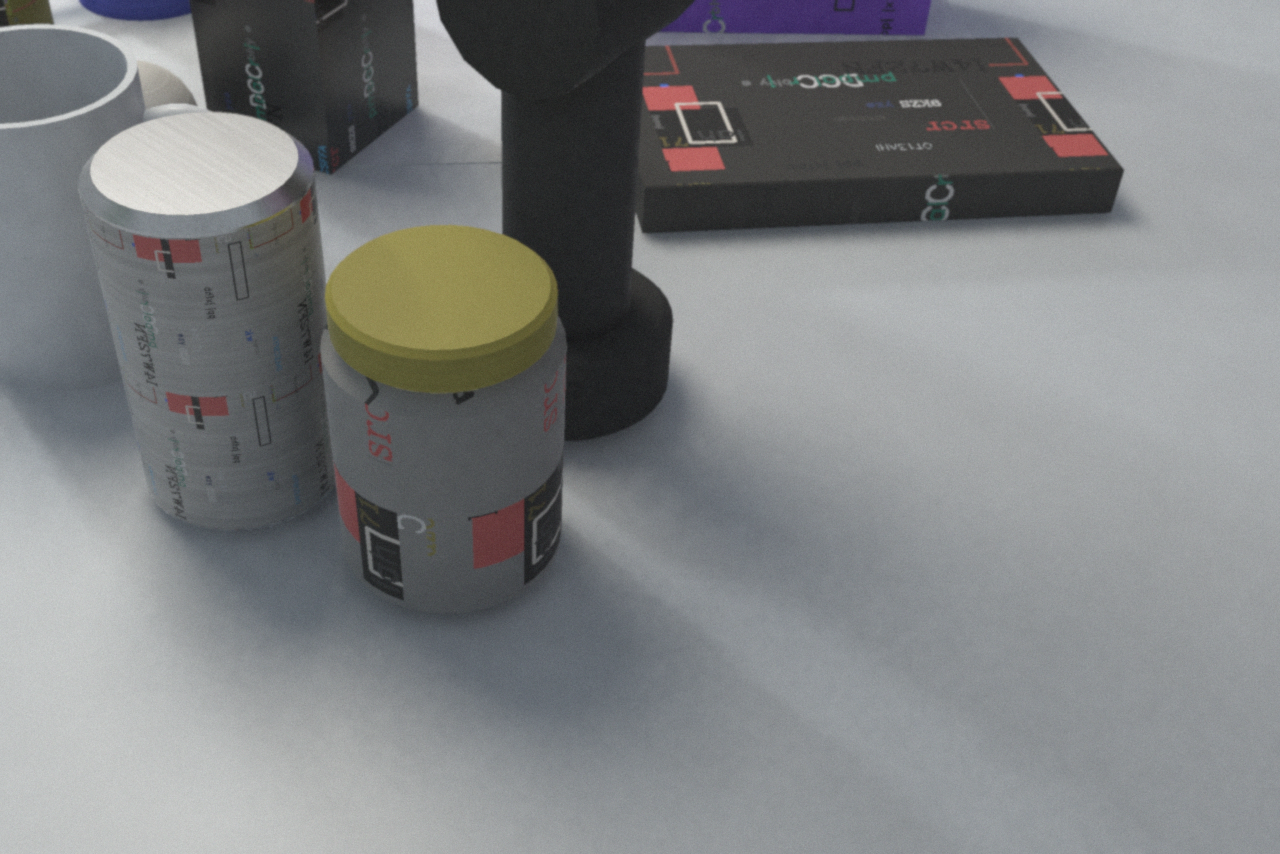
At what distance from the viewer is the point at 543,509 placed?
43.4cm

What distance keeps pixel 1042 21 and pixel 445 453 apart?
1.815 feet

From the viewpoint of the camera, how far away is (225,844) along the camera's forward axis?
381mm

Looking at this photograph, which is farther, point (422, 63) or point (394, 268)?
point (422, 63)

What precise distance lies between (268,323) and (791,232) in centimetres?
27.7

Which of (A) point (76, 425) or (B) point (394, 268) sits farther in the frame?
(A) point (76, 425)

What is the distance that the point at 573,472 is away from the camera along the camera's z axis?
500 mm

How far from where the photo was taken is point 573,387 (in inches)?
19.34

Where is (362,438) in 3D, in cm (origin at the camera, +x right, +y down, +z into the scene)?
(-7.8, 0.3, 40.1)

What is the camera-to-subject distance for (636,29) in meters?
0.42

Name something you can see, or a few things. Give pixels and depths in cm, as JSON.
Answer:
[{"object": "can", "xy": [216, 313], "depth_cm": 40.8}]

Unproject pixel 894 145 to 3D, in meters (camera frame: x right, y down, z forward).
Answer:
(0.114, -0.127, 0.640)

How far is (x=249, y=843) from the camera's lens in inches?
15.02

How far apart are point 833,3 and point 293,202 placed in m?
0.45

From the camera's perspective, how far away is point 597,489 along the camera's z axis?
49.4 cm

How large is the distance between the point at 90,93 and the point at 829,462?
300mm

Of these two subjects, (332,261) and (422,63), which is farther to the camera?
(422,63)

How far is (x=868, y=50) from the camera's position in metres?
0.71
